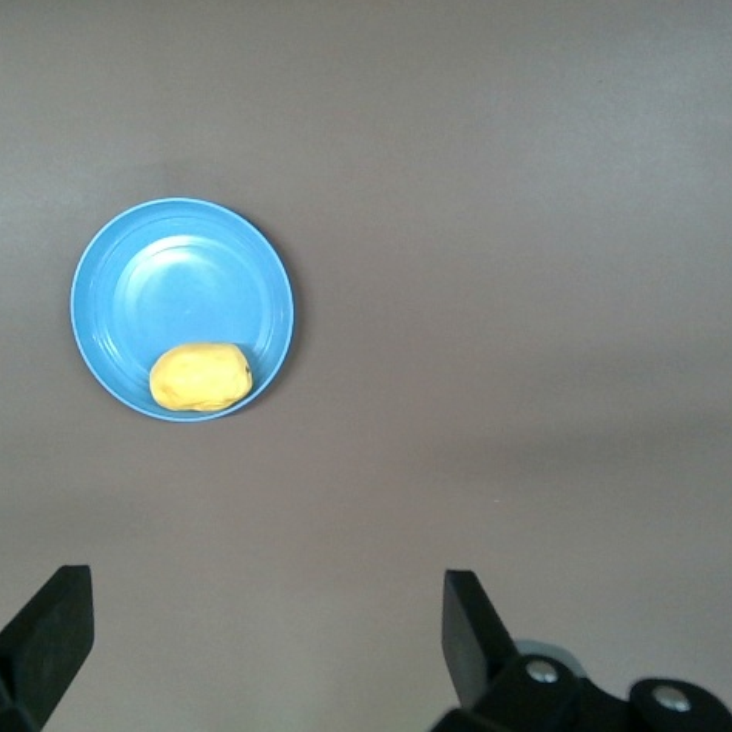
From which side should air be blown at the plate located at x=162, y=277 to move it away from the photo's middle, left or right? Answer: right
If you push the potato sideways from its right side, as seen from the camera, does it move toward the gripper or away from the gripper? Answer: away from the gripper
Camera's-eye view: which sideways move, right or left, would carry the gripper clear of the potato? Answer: right
